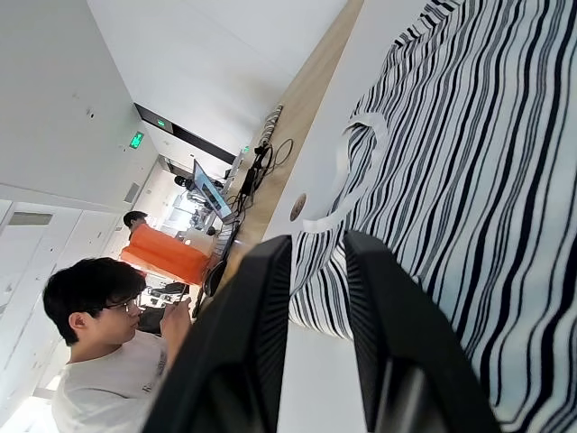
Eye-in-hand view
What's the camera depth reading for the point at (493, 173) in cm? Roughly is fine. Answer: 15 centimetres
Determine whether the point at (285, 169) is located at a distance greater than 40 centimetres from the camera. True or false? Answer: true
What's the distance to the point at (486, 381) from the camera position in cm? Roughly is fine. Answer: 11 centimetres
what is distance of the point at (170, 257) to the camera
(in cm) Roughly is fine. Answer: 97 centimetres
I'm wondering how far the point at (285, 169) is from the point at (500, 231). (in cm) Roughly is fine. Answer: 62 centimetres
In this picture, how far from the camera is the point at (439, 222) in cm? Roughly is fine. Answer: 16 centimetres
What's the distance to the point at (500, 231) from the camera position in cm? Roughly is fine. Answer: 13 centimetres
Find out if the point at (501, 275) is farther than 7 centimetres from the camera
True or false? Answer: true
